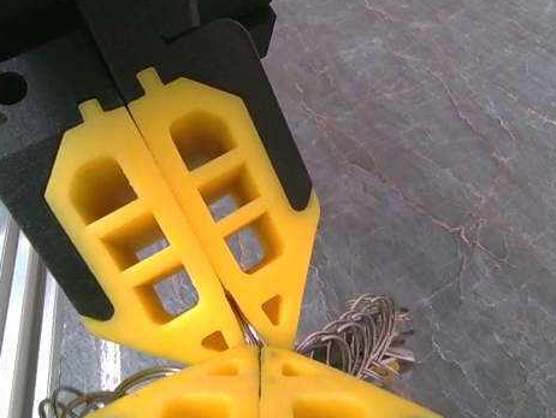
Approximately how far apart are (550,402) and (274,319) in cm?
19.3

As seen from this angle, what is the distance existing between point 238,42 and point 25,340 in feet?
0.82

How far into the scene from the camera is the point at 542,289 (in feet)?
0.85

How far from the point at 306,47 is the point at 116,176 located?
341mm

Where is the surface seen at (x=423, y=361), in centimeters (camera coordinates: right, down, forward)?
(7.3, 7.8, 24.3)

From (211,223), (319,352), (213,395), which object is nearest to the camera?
(213,395)

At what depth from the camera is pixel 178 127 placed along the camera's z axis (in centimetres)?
9.0

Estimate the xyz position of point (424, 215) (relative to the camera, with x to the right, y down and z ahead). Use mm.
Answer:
(90, 4, 294)

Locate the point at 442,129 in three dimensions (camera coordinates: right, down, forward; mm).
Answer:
(116, -56, 334)

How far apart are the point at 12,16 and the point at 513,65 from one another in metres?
0.38

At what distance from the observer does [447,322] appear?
0.25 metres

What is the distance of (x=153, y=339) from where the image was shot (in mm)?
93

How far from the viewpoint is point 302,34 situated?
41.2 centimetres

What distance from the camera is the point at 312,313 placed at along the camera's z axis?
0.26 metres

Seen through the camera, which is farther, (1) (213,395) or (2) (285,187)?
(2) (285,187)

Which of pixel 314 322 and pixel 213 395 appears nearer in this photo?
pixel 213 395

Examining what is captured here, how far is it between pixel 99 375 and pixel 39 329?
0.169ft

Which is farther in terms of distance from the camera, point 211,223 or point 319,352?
point 319,352

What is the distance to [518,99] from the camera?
34.5cm

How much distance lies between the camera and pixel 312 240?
0.334 ft

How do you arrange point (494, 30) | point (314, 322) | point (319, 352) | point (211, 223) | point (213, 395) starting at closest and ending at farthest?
point (213, 395), point (211, 223), point (319, 352), point (314, 322), point (494, 30)

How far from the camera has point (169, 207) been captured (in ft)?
0.29
